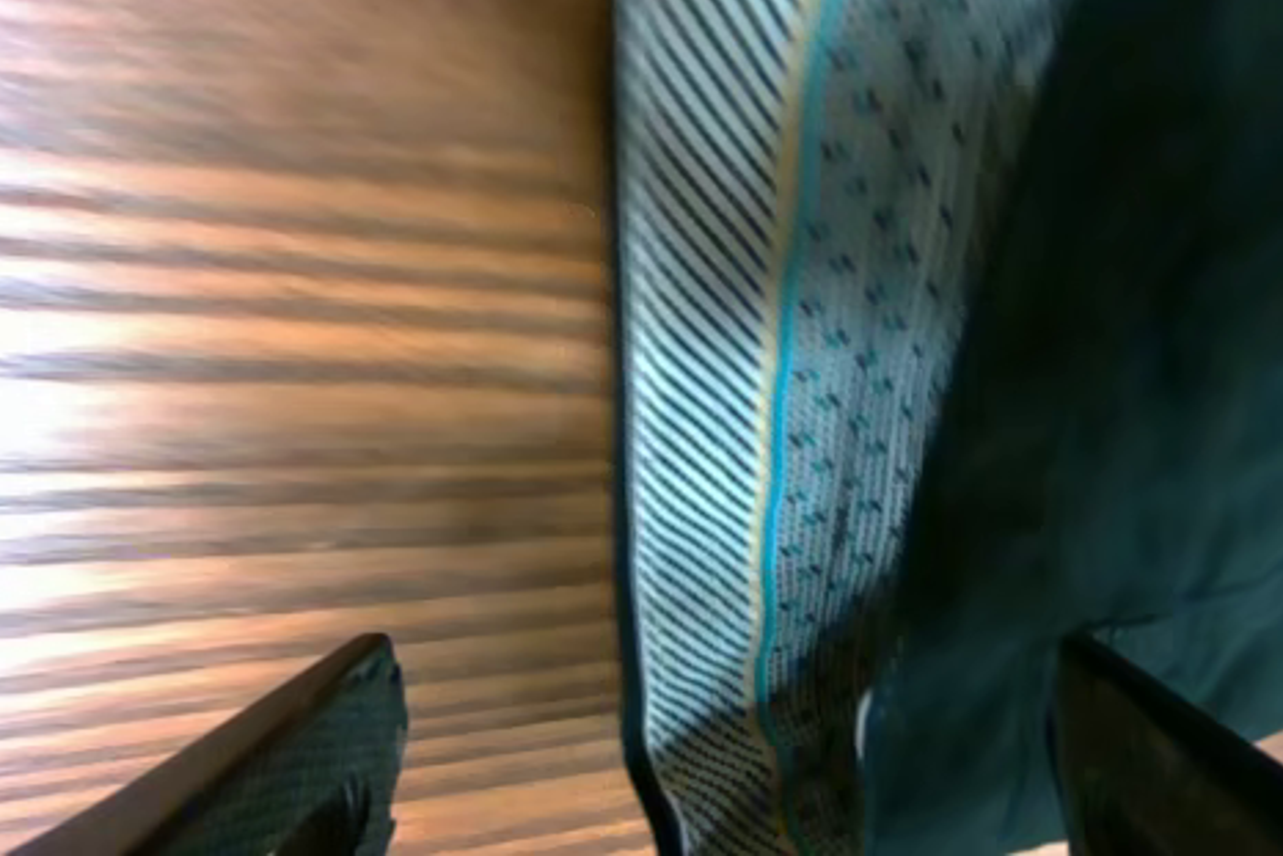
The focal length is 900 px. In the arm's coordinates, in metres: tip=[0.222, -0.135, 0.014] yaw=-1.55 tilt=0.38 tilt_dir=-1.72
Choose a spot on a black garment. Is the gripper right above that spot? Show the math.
Black garment: at (1267, 474)
Spot straight below the gripper: (659, 538)
Offset right in the image ~ 0.119 m
Offset up in the image ~ -0.023 m (as if seen from straight overhead; perspective puts the point's pixel above the landing spot)
Image right, in the arm's axes = (cos(yaw), sin(yaw)) = (cos(-1.55), sin(-1.55)) = (0.021, -1.000)
Image up, in the arm's axes = (-sin(yaw), cos(yaw)) = (1.000, 0.021)
Move = offset right * image right + offset up * image up = 0.119 * (0.021, -1.000) + (-0.023) * (1.000, 0.021) = (-0.021, -0.119) m
Target = tip + move = (0.222, -0.135) + (-0.021, -0.119) = (0.201, -0.254) m
Distance to move = sqrt((-0.021)**2 + (-0.119)**2) = 0.121 m
Lined up (within 0.02 m)? 0.121 >= 0.02, so no
